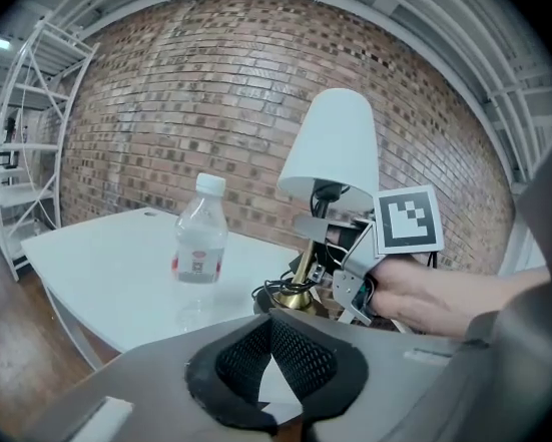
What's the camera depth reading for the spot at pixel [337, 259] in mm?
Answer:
183 millimeters
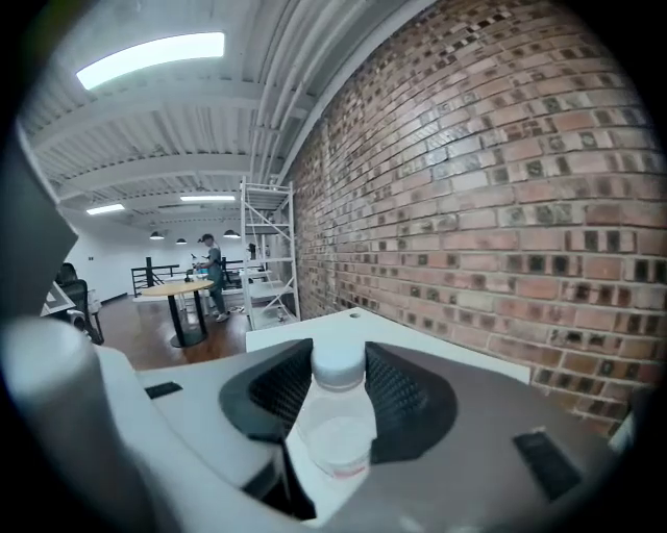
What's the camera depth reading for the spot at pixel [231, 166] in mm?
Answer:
2236 millimeters
